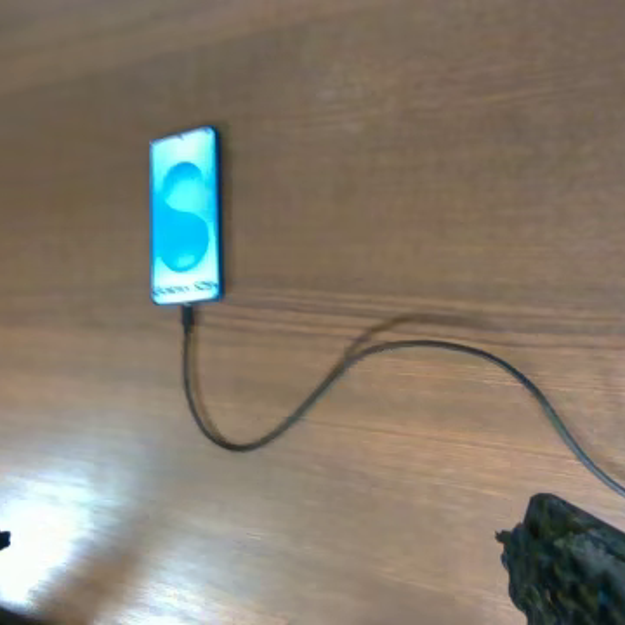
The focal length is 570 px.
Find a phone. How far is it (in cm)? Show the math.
Location: (184, 200)
Edge pixels: (184, 133), (187, 303)
Size in the image = √((187 − 184)² + (303 − 133)²) = 170 px
Real size ≈ 15.9 cm
Distance from the camera = focal length × real size / size in the image = 570 × 15.9 / 170 = 53.3 cm
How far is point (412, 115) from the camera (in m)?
0.439
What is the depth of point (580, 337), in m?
0.374
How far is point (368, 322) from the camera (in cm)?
44.0
